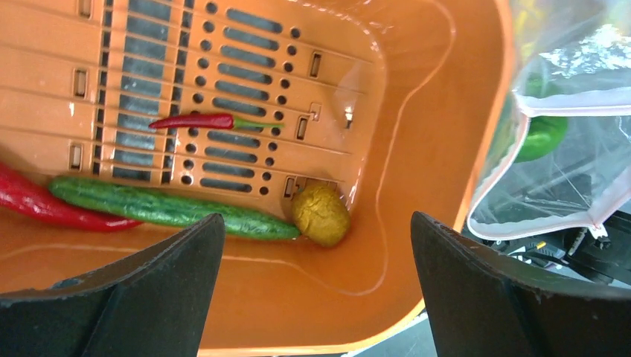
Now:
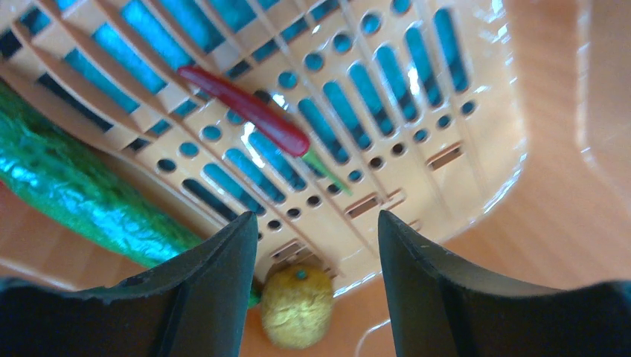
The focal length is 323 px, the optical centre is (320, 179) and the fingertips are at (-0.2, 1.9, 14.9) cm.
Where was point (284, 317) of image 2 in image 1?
[305, 218]
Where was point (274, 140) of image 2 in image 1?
[213, 126]
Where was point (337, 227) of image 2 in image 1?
[302, 151]
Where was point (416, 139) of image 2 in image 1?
[288, 70]
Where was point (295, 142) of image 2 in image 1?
[223, 120]
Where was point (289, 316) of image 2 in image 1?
[308, 216]
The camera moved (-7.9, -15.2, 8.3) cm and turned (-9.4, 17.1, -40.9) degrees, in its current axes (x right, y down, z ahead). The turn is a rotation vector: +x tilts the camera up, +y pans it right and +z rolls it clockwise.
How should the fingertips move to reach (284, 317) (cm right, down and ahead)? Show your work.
In image 1: (305, 218)
Lens distortion: small
With the camera's turn undone = (305, 218) rotated by (9.4, -17.1, 40.9) degrees = (207, 114)
Disparity in y = 114 - 317 = -203 px
Pixels from centre = 114 - 179 = -65 px
Depth = (focal length × move down - pixels from centre × move ahead) / disparity = (323 × (-15.2) - (-65) × 8.3) / (-203) = (-4909.6 - (-539.5)) / (-203) = -4370.1 / (-203) = 21.5 cm
Right of the camera = (x - centre x) × depth / focal length = (284 - 320) × 21.5 / 323 = -2.4 cm
Down from the camera = (y - centre y) × depth / focal length = (317 - 179) × 21.5 / 323 = 9.2 cm
From the fingertips = (right, down, depth) - fingertips = (-2.4, 9.2, 21.5) - (-0.2, 1.9, 14.9) = (-2.2, 7.3, 6.6) cm
Between the fingers? no
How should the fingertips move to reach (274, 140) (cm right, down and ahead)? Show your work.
In image 1: (213, 126)
Lens distortion: small
With the camera's turn undone = (213, 126) rotated by (9.4, -17.1, 40.9) degrees = (187, -45)
Disparity in y = -45 - 140 = -185 px
Pixels from centre = -45 - 179 = -224 px
Depth = (focal length × move down - pixels from centre × move ahead) / disparity = (323 × (-15.2) - (-224) × 8.3) / (-185) = (-4909.6 - (-1859.2)) / (-185) = -3050.4 / (-185) = 16.5 cm
Right of the camera = (x - centre x) × depth / focal length = (274 - 320) × 16.5 / 323 = -2.3 cm
Down from the camera = (y - centre y) × depth / focal length = (140 - 179) × 16.5 / 323 = -2.0 cm
From the fingertips = (right, down, depth) - fingertips = (-2.3, -2.0, 16.5) - (-0.2, 1.9, 14.9) = (-2.1, -3.9, 1.6) cm
Between the fingers? no
